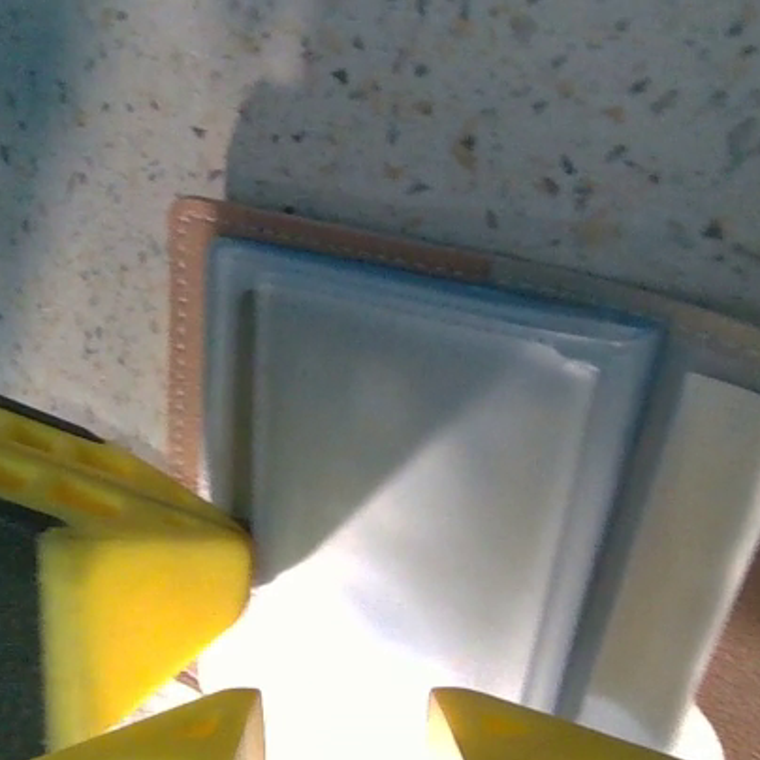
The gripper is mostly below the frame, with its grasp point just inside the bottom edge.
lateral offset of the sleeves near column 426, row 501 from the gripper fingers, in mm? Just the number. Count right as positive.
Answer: 11
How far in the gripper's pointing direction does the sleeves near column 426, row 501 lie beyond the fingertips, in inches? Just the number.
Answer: 0.7
